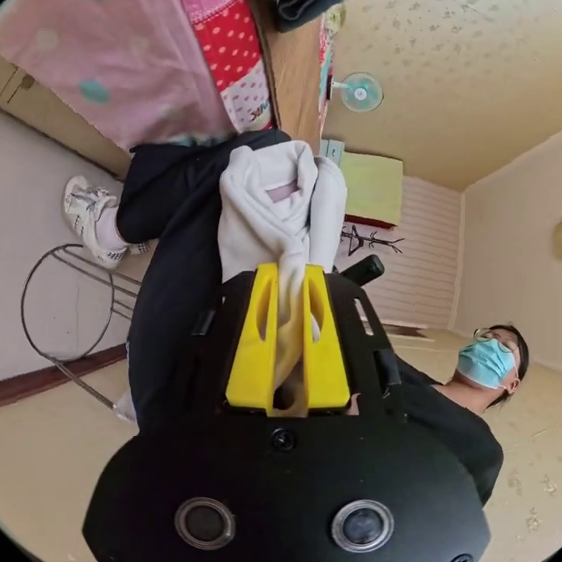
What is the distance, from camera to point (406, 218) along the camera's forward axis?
140.29 inches

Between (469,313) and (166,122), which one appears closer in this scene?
(166,122)

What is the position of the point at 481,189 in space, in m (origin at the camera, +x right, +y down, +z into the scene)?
(3.624, -1.634, 2.714)

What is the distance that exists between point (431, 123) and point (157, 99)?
3425mm

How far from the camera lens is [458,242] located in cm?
342.5

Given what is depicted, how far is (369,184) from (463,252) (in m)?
2.335

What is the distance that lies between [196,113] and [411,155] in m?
3.880

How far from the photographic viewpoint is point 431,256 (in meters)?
3.529

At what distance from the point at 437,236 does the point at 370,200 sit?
1588 millimetres

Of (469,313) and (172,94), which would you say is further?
(469,313)

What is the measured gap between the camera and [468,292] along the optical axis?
3120mm

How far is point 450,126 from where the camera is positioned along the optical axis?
196.6cm

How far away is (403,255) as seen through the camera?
3609 mm

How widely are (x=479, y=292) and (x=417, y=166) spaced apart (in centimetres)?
249.1

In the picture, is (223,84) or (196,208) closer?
(223,84)

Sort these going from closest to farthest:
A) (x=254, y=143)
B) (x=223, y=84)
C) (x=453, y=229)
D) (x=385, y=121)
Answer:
(x=223, y=84) → (x=254, y=143) → (x=385, y=121) → (x=453, y=229)

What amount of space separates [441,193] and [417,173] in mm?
695

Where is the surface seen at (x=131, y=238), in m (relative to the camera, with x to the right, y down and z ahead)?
(-0.478, -0.130, 0.604)

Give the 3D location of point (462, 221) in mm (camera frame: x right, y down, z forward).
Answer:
(3614, -1146, 3344)

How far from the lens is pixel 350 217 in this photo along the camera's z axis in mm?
3365

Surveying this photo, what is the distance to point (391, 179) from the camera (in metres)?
3.229

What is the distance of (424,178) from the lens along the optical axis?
339.1 cm

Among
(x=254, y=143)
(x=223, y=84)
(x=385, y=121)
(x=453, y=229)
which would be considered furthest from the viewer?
(x=453, y=229)
